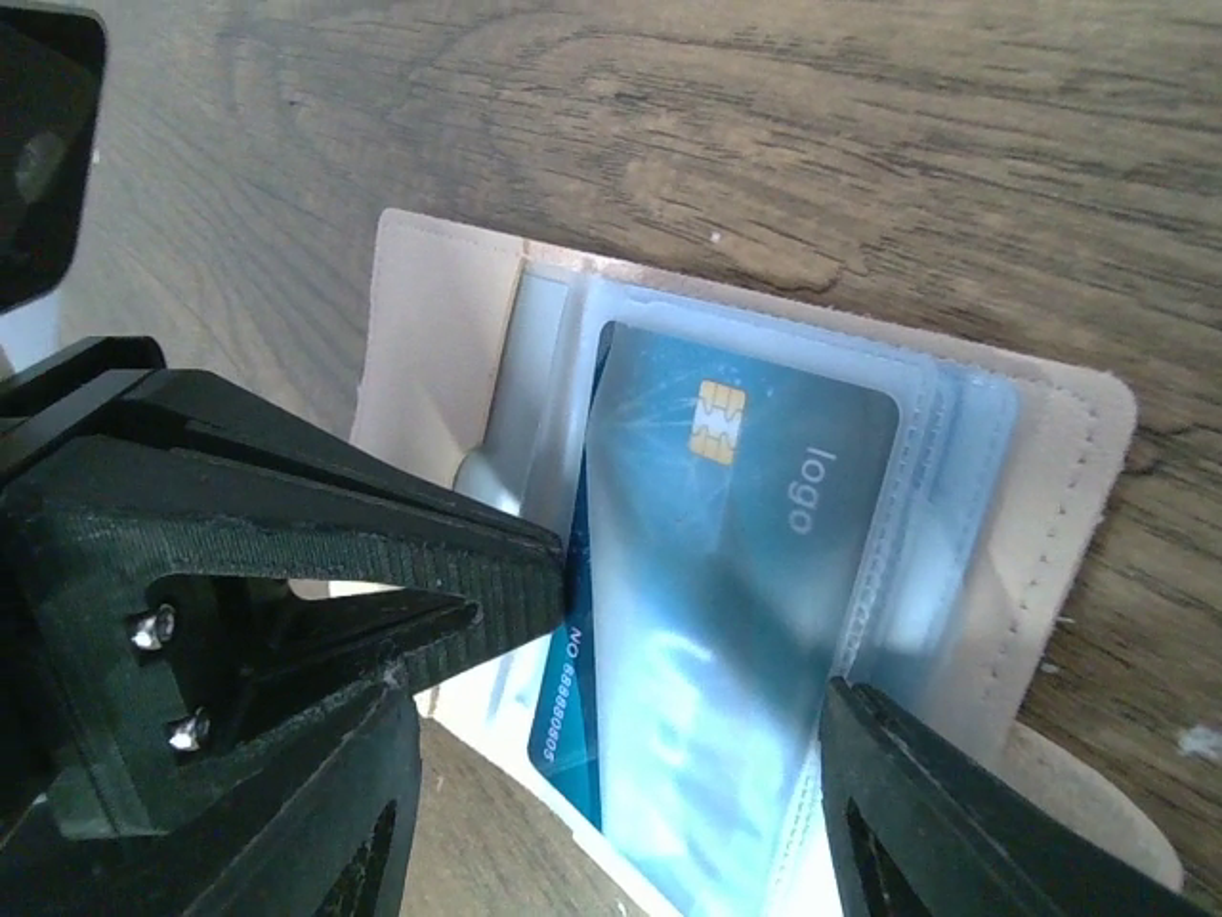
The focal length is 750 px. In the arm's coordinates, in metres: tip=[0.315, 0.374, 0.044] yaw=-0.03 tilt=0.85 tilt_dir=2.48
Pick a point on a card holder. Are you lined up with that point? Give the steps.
Card holder: at (436, 316)
Going straight down, the gripper lands at: (715, 693)
Offset right in the picture ≈ -0.078 m
Offset up in the picture ≈ 0.068 m
Picture right, in the arm's axes = (cos(yaw), sin(yaw)) = (cos(-0.03), sin(-0.03)) = (1.000, -0.030)
Picture up, in the arm's axes = (-sin(yaw), cos(yaw)) = (0.030, 1.000)
Move = offset right * picture right + offset up * picture up = -0.078 * (1.000, -0.030) + 0.068 * (0.030, 1.000) = (-0.076, 0.070) m
Target = tip + move = (0.315, 0.374) + (-0.076, 0.070) = (0.239, 0.444) m
Distance to move = sqrt((-0.076)^2 + 0.070^2) = 0.103 m
Lined up (within 0.02 m)? 0.103 >= 0.02, so no
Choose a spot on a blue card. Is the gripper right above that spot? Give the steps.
Blue card: at (736, 575)
Going straight down, the gripper lands at: (715, 693)
Offset right in the picture ≈ 0.004 m
Offset up in the picture ≈ 0.018 m
Picture right, in the arm's axes = (cos(yaw), sin(yaw)) = (cos(-0.03), sin(-0.03)) = (1.000, -0.030)
Picture up, in the arm's axes = (-sin(yaw), cos(yaw)) = (0.030, 1.000)
Move = offset right * picture right + offset up * picture up = 0.004 * (1.000, -0.030) + 0.018 * (0.030, 1.000) = (0.005, 0.018) m
Target = tip + move = (0.315, 0.374) + (0.005, 0.018) = (0.320, 0.392) m
Distance to move = sqrt(0.005^2 + 0.018^2) = 0.019 m
Lined up (within 0.02 m)? 0.019 < 0.02, so yes
